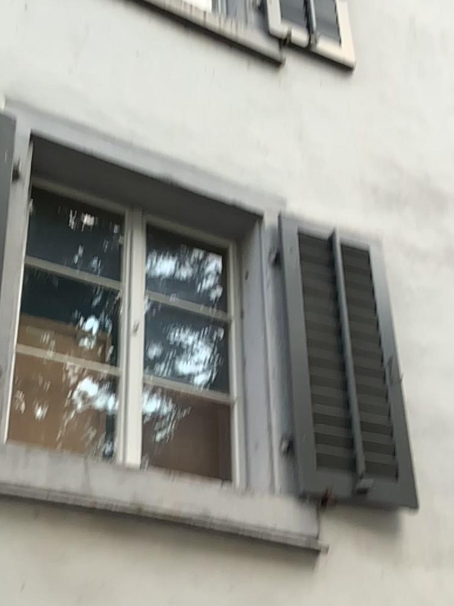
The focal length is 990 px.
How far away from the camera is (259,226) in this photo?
4.45m

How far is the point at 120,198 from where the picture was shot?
4.29m

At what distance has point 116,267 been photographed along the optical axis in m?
4.60

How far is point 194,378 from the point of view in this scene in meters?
4.12

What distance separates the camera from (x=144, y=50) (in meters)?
4.69

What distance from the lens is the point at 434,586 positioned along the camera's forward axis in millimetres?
3883

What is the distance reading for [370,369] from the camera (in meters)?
4.22

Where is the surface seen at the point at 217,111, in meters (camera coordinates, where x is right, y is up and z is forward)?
(-0.04, 0.91, 4.74)

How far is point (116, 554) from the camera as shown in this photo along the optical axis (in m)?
3.28

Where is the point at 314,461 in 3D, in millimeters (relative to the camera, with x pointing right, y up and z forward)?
(347, -627, 3865)

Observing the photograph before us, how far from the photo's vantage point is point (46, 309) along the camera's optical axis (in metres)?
4.32

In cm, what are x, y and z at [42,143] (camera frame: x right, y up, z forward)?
(-75, 65, 410)
